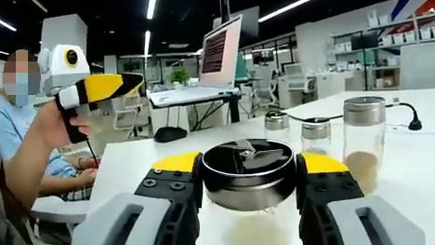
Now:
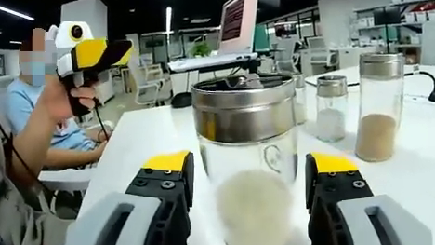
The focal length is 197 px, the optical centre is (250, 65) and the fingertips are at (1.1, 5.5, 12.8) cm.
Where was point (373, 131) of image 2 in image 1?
[357, 170]
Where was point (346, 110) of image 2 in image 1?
[330, 149]
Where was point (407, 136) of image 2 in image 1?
[389, 167]
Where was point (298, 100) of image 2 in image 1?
[283, 139]
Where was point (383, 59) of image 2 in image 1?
[366, 107]
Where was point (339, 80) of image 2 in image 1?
[323, 123]
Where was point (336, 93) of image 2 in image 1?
[320, 135]
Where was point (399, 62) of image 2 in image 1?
[381, 109]
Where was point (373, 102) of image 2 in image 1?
[356, 143]
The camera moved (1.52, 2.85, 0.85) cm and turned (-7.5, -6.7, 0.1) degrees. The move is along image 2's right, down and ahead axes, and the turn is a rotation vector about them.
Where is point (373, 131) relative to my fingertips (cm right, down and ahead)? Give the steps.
Same point in image 1: (357, 170)
Lens distortion: too large to triangulate
Estimated depth ~ 18.0 cm
Right of the camera ~ 13.8 cm
Down from the camera ~ 7.5 cm
Offset = (right, down, depth) - fingertips = (13.8, 7.5, 18.0) - (1.1, 5.5, 12.8) = (12.7, 2.0, 5.2) cm
Between the fingers? no
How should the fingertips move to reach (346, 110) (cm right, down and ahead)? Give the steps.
Same point in image 1: (330, 149)
Lens distortion: too large to triangulate
Estimated depth ~ 25.1 cm
Right of the camera ~ 13.6 cm
Down from the camera ~ 6.4 cm
Offset = (right, down, depth) - fingertips = (13.6, 6.4, 25.1) - (1.1, 5.5, 12.8) = (12.5, 0.9, 12.3) cm
Between the fingers? no
